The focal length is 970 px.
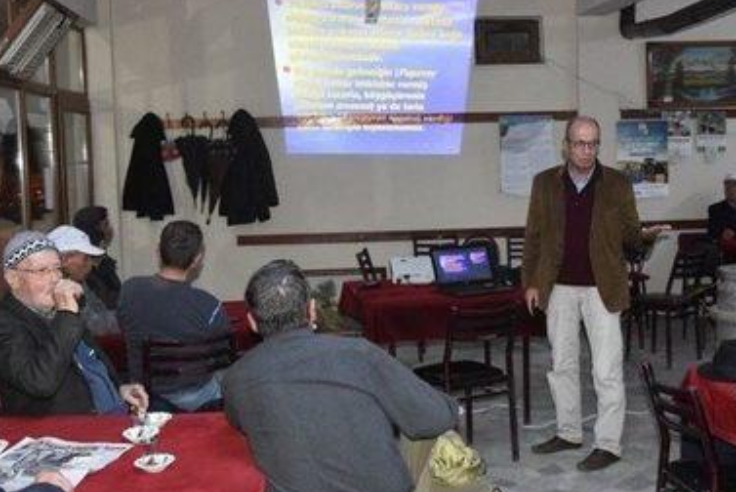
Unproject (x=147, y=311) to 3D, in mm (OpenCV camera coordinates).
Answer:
(-885, 265, 3958)

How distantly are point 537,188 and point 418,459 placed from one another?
243 centimetres

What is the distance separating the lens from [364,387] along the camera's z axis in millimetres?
2360

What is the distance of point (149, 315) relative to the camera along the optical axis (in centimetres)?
396

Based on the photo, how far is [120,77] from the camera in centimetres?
858

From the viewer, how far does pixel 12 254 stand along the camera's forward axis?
316 centimetres

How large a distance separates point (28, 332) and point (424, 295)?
9.28 feet

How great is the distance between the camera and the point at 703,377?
3.28 m

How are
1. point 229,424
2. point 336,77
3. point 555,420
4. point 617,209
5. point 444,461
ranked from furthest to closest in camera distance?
point 336,77 → point 555,420 → point 617,209 → point 229,424 → point 444,461

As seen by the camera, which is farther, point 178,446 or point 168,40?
point 168,40

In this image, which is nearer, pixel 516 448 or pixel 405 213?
pixel 516 448

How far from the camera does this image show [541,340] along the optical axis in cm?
782

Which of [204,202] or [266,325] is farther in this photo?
[204,202]

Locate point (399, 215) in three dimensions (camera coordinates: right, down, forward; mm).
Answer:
(287, -272, 8773)

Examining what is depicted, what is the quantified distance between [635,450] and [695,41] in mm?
5184

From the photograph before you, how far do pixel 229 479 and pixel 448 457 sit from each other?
556mm

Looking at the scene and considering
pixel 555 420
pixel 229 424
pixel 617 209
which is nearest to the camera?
pixel 229 424

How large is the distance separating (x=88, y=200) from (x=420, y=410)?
21.7 feet

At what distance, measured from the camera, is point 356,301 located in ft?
19.1

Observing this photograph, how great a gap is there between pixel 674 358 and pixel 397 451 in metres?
5.16

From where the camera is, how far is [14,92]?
21.5ft

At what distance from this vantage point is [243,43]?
8579 mm

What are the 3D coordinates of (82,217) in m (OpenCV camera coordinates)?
(-1.60, -0.16, 5.58)
